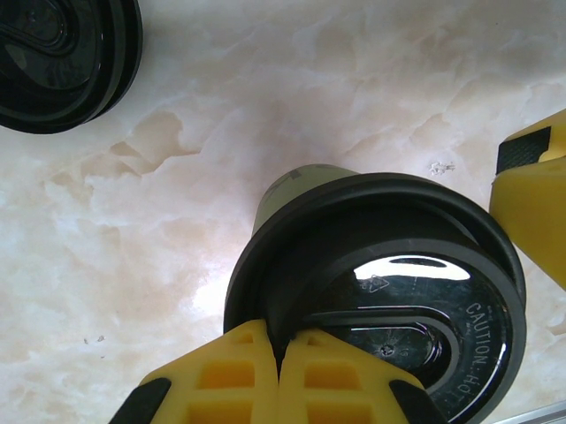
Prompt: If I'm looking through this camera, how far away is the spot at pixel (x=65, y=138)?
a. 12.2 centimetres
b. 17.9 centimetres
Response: b

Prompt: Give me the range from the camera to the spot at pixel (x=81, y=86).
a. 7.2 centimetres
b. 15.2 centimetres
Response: b

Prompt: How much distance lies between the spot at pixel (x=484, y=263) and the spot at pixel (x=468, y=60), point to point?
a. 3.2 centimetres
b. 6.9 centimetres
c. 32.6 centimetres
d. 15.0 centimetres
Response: d

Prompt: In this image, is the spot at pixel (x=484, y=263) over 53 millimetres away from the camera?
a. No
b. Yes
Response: b

